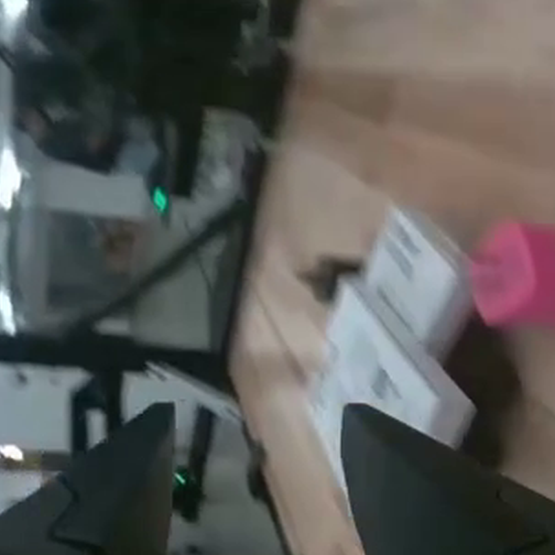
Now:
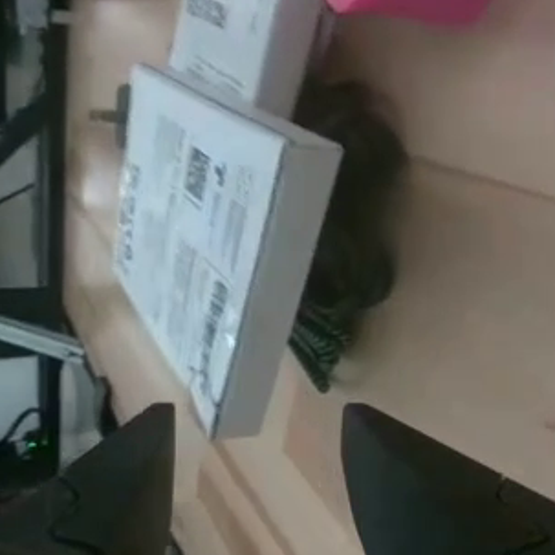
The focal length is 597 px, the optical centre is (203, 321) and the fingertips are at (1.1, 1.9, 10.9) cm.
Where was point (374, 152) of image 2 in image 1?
[498, 401]
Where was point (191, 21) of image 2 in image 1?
[386, 256]
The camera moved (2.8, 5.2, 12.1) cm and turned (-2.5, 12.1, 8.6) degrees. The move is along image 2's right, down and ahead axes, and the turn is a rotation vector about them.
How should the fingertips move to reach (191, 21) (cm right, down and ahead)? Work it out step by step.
In image 1: (386, 256)
Lens distortion: small
With the camera's turn undone = (386, 256) rotated by (2.5, -12.1, -8.6) degrees = (243, 216)
Disparity in y = 216 − 21 = 195 px
Pixels from centre = 216 − 321 = -105 px
Depth = (focal length × move down − pixels from centre × move ahead) ÷ disparity = (597 × 5.2 − (-105) × 12.1) ÷ 195 = (3104.4 − (-1270.5)) ÷ 195 = 4374.9 ÷ 195 = 22.4 cm
Right of the camera ≈ -0.5 cm
Down from the camera ≈ -11.4 cm
Offset = (right, down, depth) − fingertips = (-0.5, -11.4, 22.4) − (1.1, 1.9, 10.9) = (-1.6, -13.3, 11.5) cm
Between the fingers? no
